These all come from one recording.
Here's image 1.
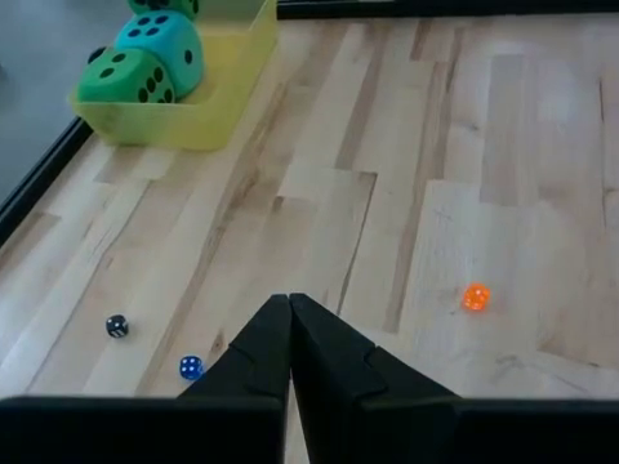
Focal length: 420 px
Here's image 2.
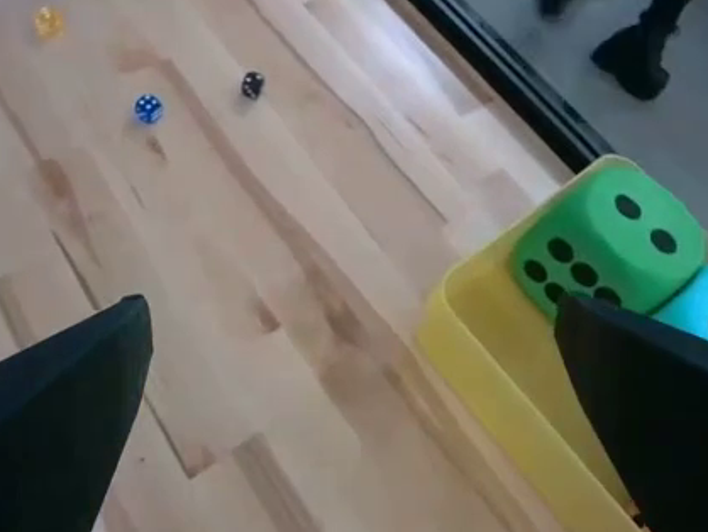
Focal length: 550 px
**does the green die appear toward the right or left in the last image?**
Right

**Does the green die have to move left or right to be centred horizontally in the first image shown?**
Right

